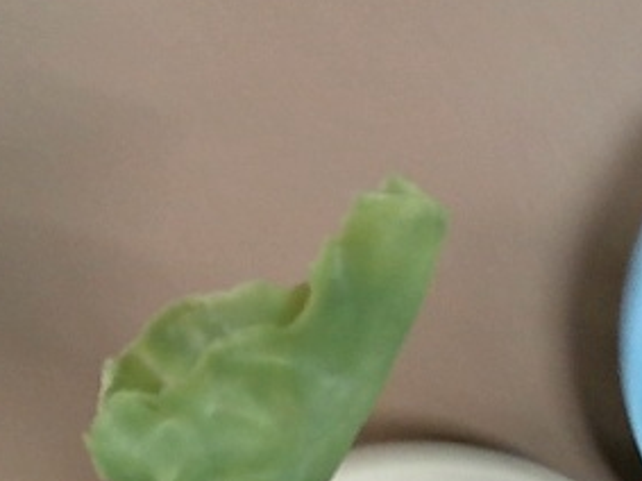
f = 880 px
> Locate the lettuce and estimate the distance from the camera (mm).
[262, 395], 145 mm
